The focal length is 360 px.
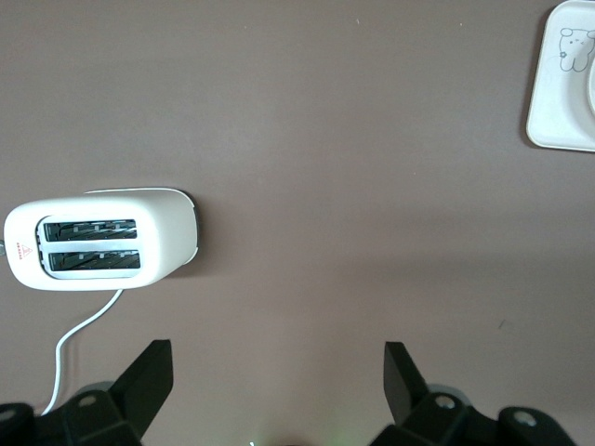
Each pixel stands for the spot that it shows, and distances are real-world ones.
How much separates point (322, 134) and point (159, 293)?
406mm

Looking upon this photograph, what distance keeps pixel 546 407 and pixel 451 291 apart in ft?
0.95

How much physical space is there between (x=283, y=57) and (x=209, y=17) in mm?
135

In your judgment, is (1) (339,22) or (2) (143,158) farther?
(2) (143,158)

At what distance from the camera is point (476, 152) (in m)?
0.60

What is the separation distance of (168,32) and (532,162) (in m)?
0.64

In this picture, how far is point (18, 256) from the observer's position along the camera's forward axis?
1.588ft

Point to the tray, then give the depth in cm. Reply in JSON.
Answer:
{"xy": [559, 102], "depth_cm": 57.7}

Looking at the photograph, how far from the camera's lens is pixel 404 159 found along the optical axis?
604 mm

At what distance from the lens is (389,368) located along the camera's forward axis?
14.3cm

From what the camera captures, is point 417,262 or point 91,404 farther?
point 417,262

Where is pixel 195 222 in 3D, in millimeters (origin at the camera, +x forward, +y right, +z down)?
(619, -180, -8)

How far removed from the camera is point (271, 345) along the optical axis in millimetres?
663

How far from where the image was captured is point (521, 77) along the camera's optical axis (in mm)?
578

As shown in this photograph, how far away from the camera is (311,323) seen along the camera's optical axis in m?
0.65

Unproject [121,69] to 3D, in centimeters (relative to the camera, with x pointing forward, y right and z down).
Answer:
(59.8, -30.0, -26.4)

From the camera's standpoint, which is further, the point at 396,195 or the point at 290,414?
the point at 290,414

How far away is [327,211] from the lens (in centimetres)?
62.2
